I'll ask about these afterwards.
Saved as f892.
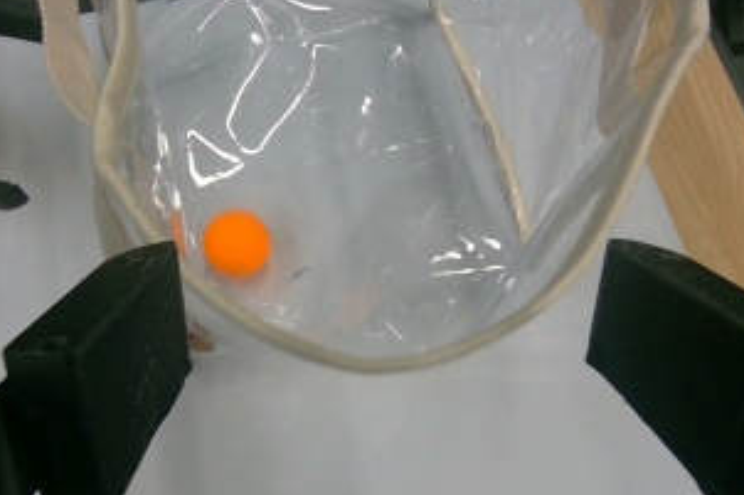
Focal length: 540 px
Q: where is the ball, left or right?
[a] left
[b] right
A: [a] left
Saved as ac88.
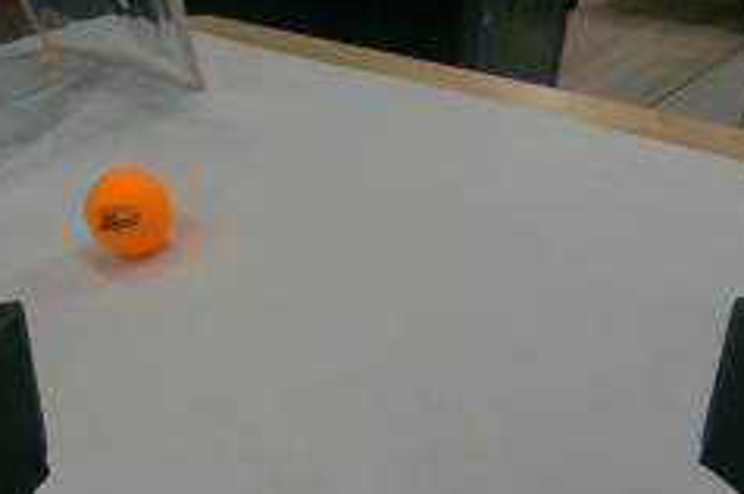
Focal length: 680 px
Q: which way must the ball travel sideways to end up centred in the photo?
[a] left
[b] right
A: [b] right
